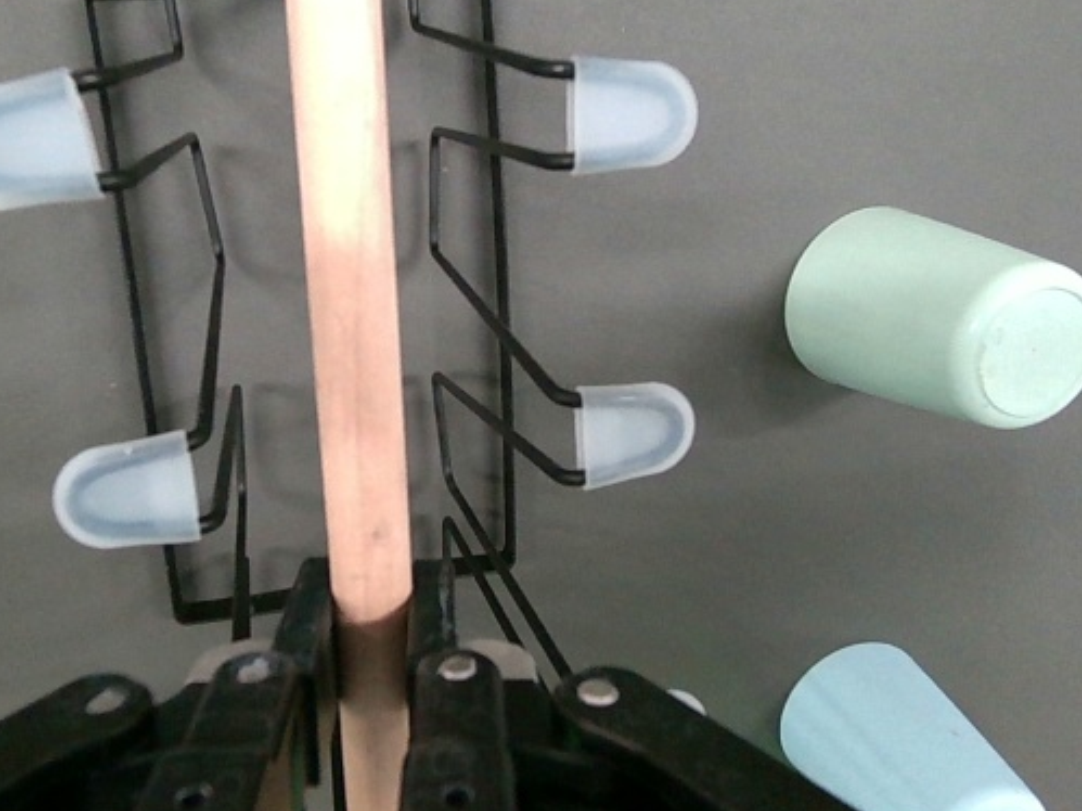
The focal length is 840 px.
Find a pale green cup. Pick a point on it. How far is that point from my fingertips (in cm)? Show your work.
Where the fingertips would meet: pixel (378, 646), depth ≈ 16.4 cm
Pale green cup: pixel (918, 313), depth ≈ 28.2 cm
Forward = object depth - fingertip depth = 28.2 - 16.4 = 11.8 cm
Right of the fingertips ≈ 17.5 cm
Down from the fingertips ≈ -6.7 cm
Total distance = √(forward² + right² + down²) = √(11.8² + 17.5² + (-6.7)²) = 22.1 cm
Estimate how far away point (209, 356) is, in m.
0.301
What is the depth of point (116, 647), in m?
0.324
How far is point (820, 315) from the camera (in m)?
0.324
